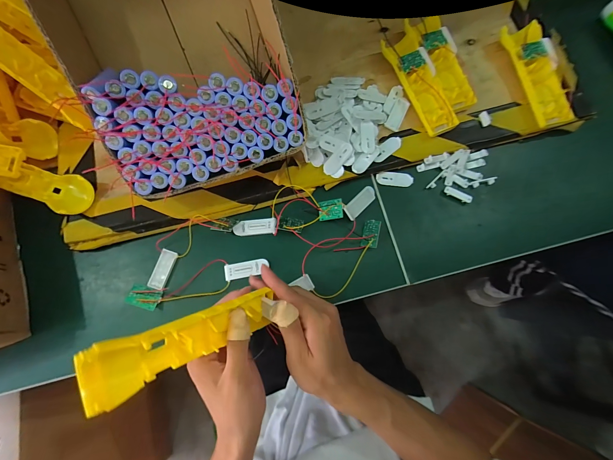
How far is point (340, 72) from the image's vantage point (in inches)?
16.41

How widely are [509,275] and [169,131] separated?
1.004m

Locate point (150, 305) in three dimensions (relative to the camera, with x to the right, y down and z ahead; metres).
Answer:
(-0.196, 0.095, 0.346)

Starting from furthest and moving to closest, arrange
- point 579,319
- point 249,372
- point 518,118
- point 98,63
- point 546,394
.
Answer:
1. point 546,394
2. point 579,319
3. point 518,118
4. point 98,63
5. point 249,372

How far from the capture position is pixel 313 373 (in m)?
0.270

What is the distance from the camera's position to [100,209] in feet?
1.221

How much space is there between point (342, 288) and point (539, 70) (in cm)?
41.6

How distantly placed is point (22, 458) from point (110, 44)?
2.363 ft

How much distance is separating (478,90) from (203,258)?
46.0 cm

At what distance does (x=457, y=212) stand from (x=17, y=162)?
59.0 cm

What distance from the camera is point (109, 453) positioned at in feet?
2.007

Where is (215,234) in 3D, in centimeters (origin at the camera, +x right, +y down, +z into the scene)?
(-12.4, 0.6, 37.3)

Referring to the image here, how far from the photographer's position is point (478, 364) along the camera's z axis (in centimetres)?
101.1

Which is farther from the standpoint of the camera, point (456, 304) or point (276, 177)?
point (456, 304)

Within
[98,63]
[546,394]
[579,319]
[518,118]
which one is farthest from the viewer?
[546,394]

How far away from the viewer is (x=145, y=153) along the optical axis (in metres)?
0.299

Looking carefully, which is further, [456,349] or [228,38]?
[456,349]

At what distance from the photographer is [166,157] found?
303 millimetres

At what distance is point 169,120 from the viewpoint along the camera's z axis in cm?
29.7

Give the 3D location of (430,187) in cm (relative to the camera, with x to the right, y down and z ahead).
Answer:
(17.2, -5.9, 37.9)

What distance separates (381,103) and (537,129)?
0.717 ft

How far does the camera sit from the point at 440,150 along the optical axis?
38.3cm
